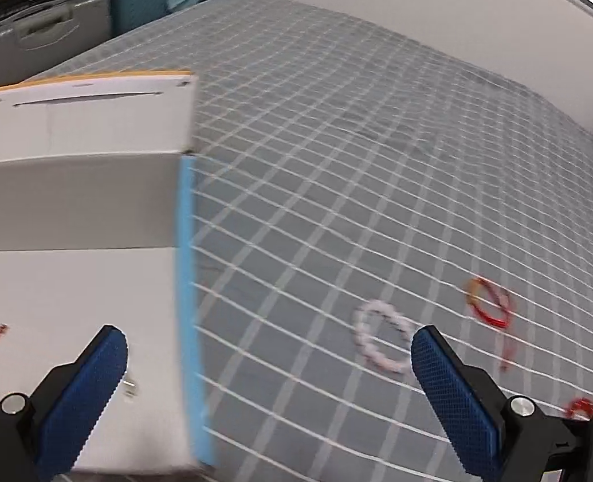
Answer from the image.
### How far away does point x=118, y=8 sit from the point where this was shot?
76.8 centimeters

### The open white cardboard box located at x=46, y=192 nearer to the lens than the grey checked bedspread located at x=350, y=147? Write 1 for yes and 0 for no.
1

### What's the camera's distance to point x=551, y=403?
29.5 centimeters

